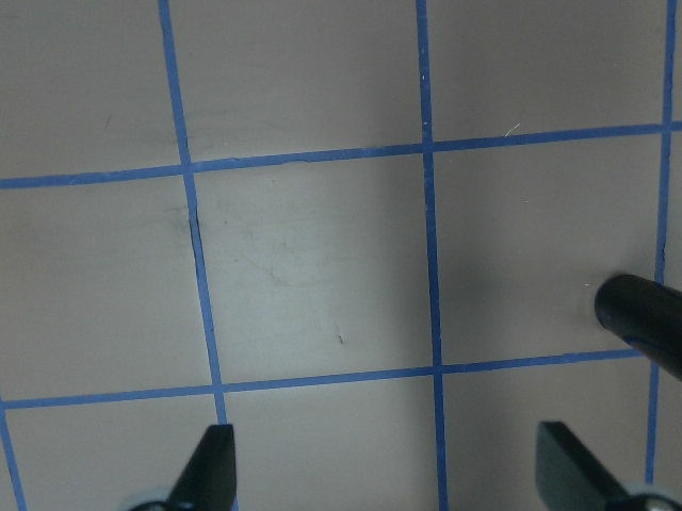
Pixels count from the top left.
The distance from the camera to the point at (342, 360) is 53 centimetres.
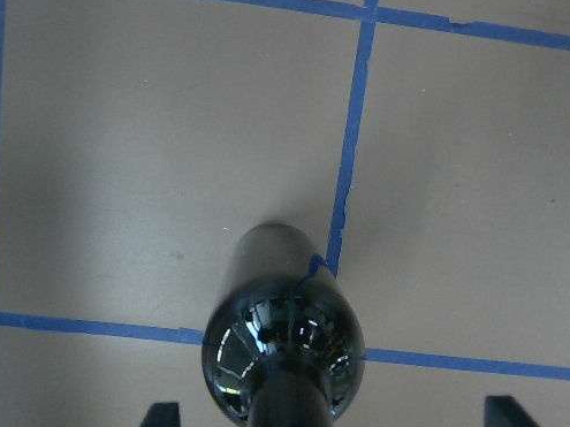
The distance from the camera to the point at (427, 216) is 38 centimetres.
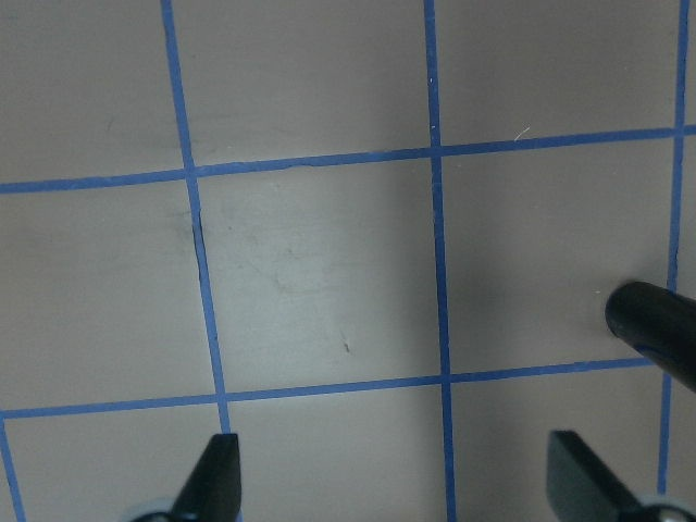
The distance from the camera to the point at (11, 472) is 55 centimetres.
